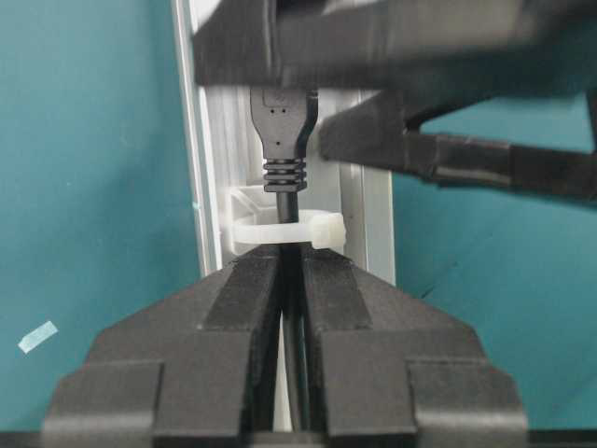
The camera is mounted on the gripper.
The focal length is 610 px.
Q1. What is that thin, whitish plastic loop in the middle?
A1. A zip tie

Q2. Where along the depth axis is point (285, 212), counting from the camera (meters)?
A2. ~0.152 metres

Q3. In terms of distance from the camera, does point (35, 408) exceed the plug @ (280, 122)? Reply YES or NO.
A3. YES

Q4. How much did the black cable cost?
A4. The photo doesn't show what the cable cost, so I can't tell.

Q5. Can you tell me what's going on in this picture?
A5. Dark gripper fingers reach in around a black cable that has a white zip tie looped around it, in front of a pale metal strip on a teal surface.

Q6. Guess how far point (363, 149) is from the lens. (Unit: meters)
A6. ~0.169 metres

